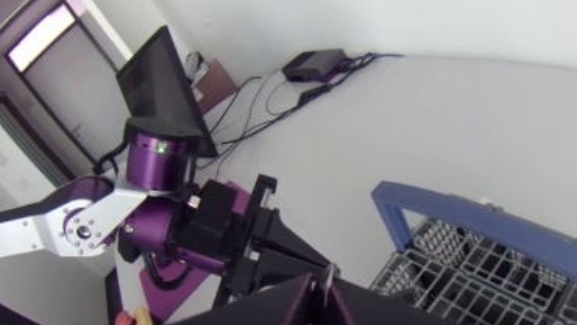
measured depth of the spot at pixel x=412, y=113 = 70 cm
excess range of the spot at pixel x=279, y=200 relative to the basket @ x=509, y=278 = 49 cm
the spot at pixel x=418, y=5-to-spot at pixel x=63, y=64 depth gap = 275 cm
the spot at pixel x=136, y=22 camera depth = 238 cm
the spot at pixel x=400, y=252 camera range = 32 cm
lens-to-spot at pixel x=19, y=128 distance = 337 cm
